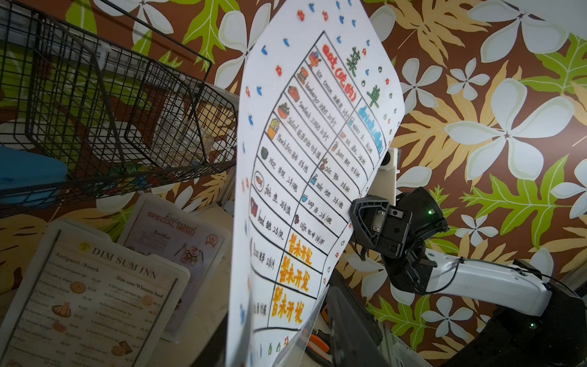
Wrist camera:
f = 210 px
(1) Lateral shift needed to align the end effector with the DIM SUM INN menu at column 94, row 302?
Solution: 24.7 cm to the left to line up with the DIM SUM INN menu at column 94, row 302.
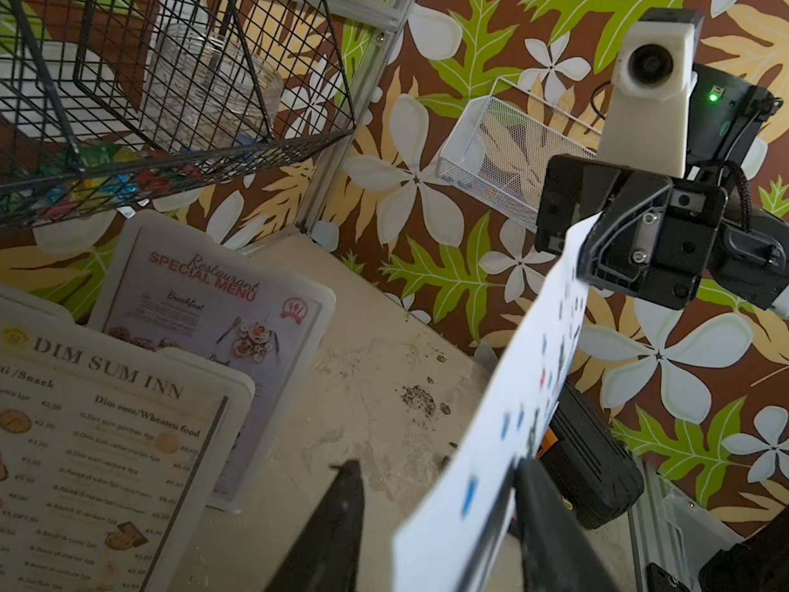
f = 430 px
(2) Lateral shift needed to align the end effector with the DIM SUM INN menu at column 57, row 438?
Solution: 22.4 cm to the left to line up with the DIM SUM INN menu at column 57, row 438.
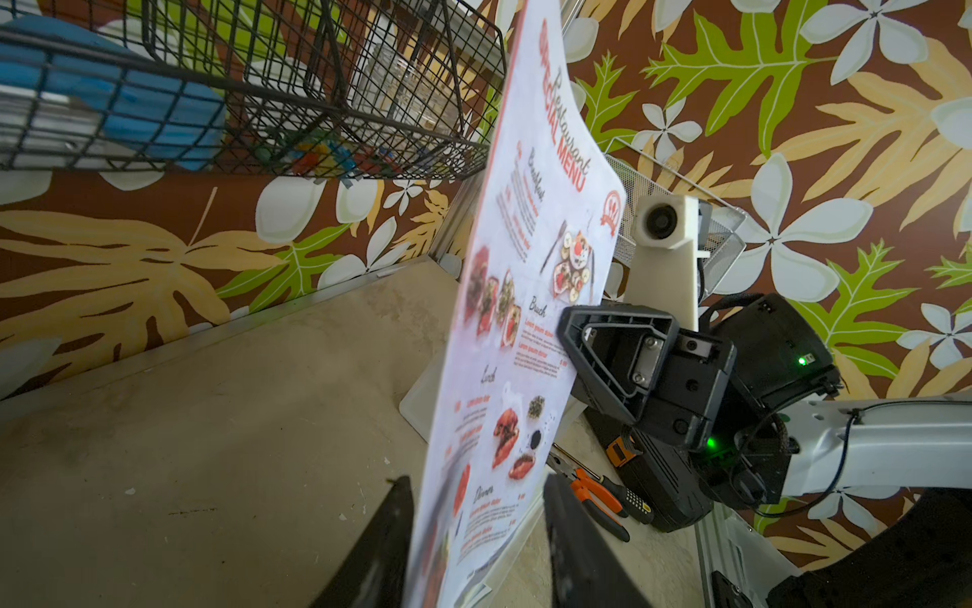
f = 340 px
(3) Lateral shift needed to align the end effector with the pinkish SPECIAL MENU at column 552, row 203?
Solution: 2.6 cm to the right to line up with the pinkish SPECIAL MENU at column 552, row 203.
